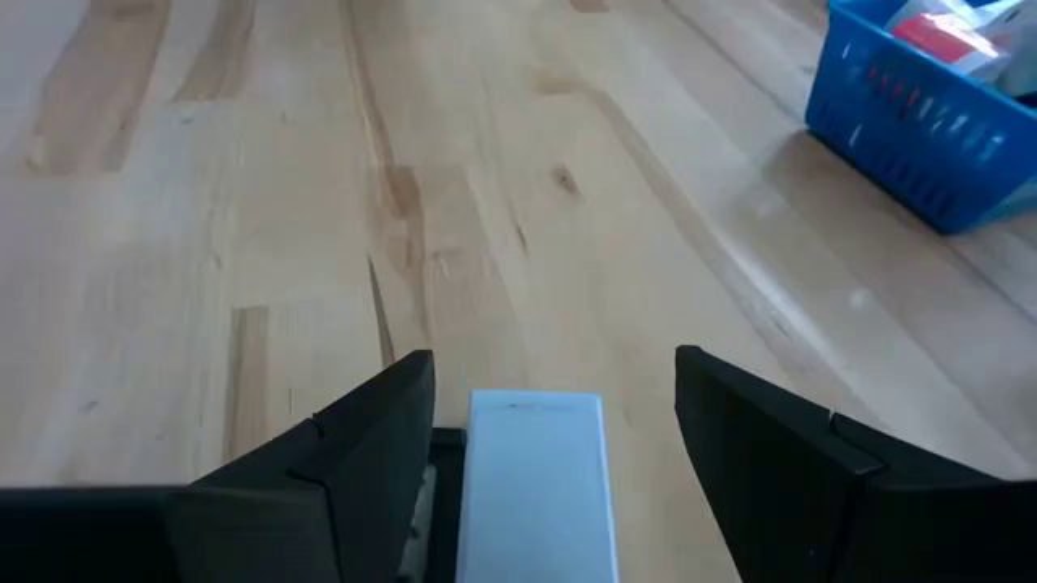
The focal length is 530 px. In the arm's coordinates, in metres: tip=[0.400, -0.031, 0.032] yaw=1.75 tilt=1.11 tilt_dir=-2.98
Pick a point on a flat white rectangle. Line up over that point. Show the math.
Flat white rectangle: at (535, 486)
Spot straight below the gripper: (554, 446)
Gap right in the picture ≈ -0.005 m
Gap up in the picture ≈ -0.010 m
Picture right, in the arm's axes = (cos(yaw), sin(yaw)) = (cos(1.75), sin(1.75)) = (-0.178, 0.984)
Picture up, in the arm's axes = (-sin(yaw), cos(yaw)) = (-0.984, -0.178)
Move = gap right * picture right + gap up * picture up = -0.005 * (-0.178, 0.984) + (-0.010) * (-0.984, -0.178) = (0.011, -0.003) m
Goal = tip + move = (0.400, -0.031) + (0.011, -0.003) = (0.411, -0.034) m
Length of the move = sqrt(0.011^2 + (-0.003)^2) = 0.011 m
Lined up to begin with (within 0.02 m)? 0.011 < 0.02, so yes
